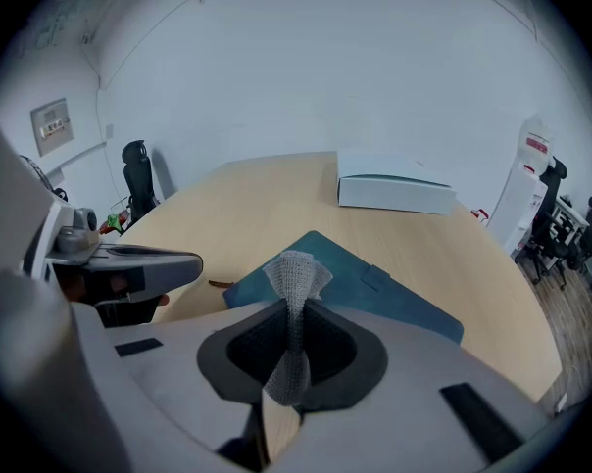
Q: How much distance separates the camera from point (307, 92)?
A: Around 59.2 cm
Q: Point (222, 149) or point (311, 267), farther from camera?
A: Point (222, 149)
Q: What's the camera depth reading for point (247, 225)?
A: Around 28.3 cm
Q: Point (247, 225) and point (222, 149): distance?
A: Around 95.8 cm
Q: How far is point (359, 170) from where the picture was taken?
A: Around 25.4 cm
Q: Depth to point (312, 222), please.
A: Around 26.6 cm
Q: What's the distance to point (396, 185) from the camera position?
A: Around 22.9 cm
